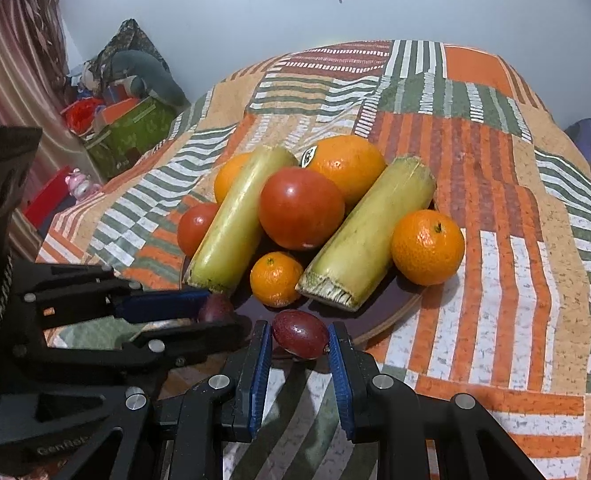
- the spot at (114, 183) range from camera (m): 0.386
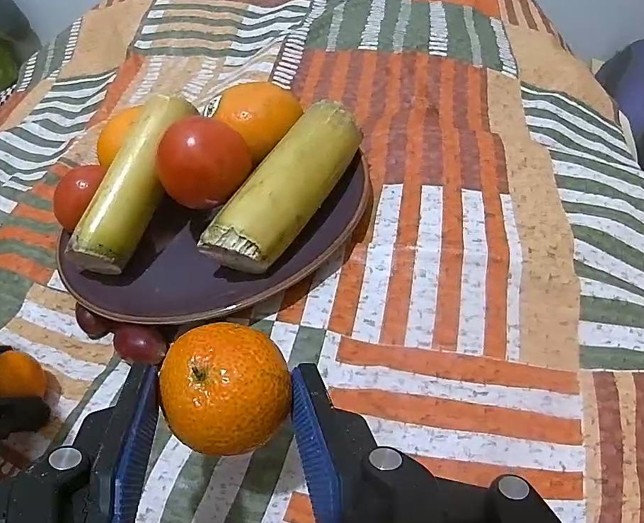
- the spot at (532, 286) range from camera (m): 0.197
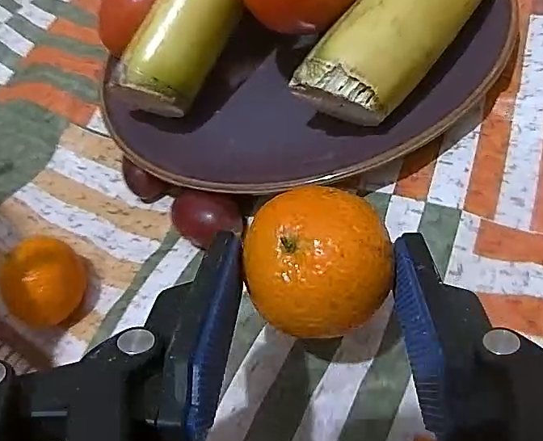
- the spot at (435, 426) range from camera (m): 0.075
